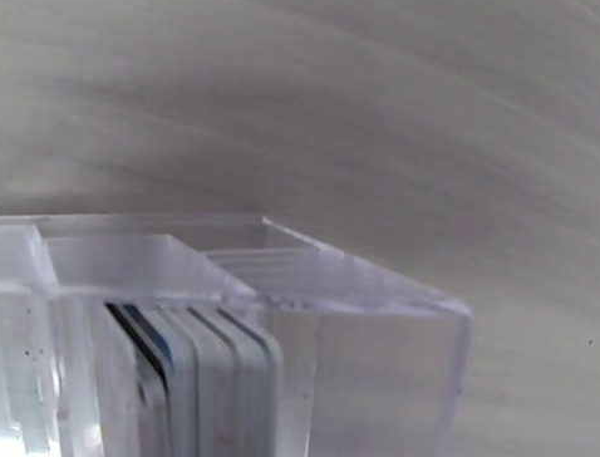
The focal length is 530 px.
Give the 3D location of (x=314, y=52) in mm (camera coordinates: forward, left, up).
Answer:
(125, -4, 43)

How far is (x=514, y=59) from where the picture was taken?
0.440ft

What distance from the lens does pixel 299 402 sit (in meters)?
0.141

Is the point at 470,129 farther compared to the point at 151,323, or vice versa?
the point at 470,129

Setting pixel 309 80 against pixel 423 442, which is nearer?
pixel 309 80

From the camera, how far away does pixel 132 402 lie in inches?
2.74

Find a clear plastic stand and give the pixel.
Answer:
(367, 376)

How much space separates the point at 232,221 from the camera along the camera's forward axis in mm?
130

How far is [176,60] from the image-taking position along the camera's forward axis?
4.73 inches

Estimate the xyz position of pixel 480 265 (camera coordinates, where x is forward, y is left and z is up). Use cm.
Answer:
(14.4, -5.1, -1.0)

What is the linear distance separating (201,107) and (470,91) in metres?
0.071

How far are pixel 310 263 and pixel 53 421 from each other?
3.19 inches

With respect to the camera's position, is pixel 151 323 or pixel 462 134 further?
pixel 462 134

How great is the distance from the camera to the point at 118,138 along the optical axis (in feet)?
0.398

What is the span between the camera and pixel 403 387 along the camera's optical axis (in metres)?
0.146

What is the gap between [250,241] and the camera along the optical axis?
13.2cm

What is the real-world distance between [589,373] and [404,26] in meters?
0.130
